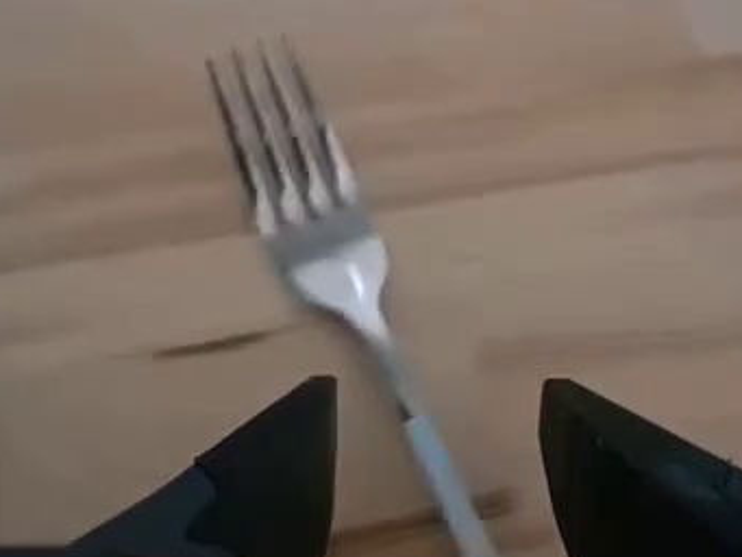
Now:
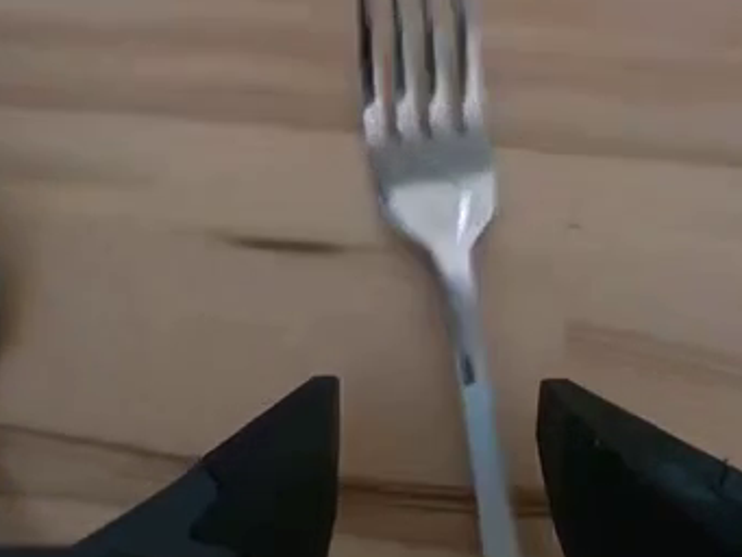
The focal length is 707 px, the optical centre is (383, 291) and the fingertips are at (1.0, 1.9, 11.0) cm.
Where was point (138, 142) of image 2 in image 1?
[56, 289]
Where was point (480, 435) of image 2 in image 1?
[434, 460]
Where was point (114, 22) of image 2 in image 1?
[7, 187]
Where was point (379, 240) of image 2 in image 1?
[295, 318]
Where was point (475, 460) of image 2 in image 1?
[436, 482]
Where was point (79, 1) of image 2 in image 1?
out of view
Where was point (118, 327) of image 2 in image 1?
[77, 463]
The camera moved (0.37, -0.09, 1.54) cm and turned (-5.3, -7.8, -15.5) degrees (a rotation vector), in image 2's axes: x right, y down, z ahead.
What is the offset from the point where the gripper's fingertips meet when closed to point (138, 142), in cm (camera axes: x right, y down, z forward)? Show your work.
Same point in image 1: (56, 289)
Lens distortion: small
Corrected for the turn = (56, 289) rotated by (5.3, 7.8, 15.5) degrees = (183, 154)
Disparity in x = 183 - 138 = 45 px
Pixels from centre = 183 - 383 = -200 px
Depth = (focal length · move right - pixels from centre · move ahead) / disparity = (707 · 0.37 - (-200) · 1.54) / 45 = (261.59 - (-308)) / 45 = 569.59 / 45 = 12.7 cm
Right of the camera = (x - centre x) · depth / focal length = (138 - 383) · 12.7 / 707 = -4.4 cm
Down from the camera = (y - centre y) · depth / focal length = (142 - 291) · 12.7 / 707 = -2.7 cm
From the fingertips = (right, down, depth) - fingertips = (-4.4, -2.7, 12.7) - (1.0, 1.9, 11.0) = (-5.4, -4.6, 1.7) cm
If I closed now, would that point be between the fingertips? no
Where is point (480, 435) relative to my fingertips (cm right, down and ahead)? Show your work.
Same point in image 1: (434, 460)
Lens distortion: small
Corrected for the turn = (434, 460) rotated by (5.3, 7.8, 15.5) degrees = (491, 415)
Disparity in y = 415 - 435 = -20 px
Pixels from centre = 415 - 291 = 124 px
Depth = (focal length · move down - pixels from centre · move ahead) / disparity = (707 · (-0.09) - 124 · 1.54) / (-20) = (-63.63 - 190.96) / (-20) = -254.59 / (-20) = 12.7 cm
Right of the camera = (x - centre x) · depth / focal length = (480 - 383) · 12.7 / 707 = 1.7 cm
Down from the camera = (y - centre y) · depth / focal length = (435 - 291) · 12.7 / 707 = 2.6 cm
From the fingertips = (right, down, depth) - fingertips = (1.7, 2.6, 12.7) - (1.0, 1.9, 11.0) = (0.7, 0.7, 1.7) cm
If I closed now, would that point be between the fingertips? maybe
